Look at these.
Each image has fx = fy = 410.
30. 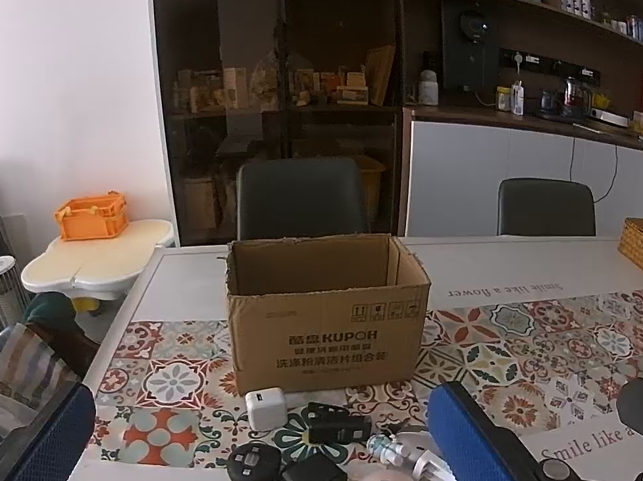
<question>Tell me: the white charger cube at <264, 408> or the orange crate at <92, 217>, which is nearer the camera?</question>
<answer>white charger cube</answer>
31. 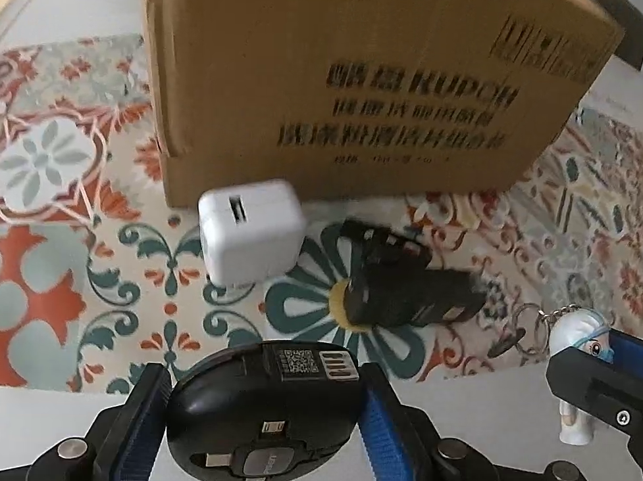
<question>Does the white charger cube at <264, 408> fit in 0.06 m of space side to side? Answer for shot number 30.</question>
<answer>yep</answer>
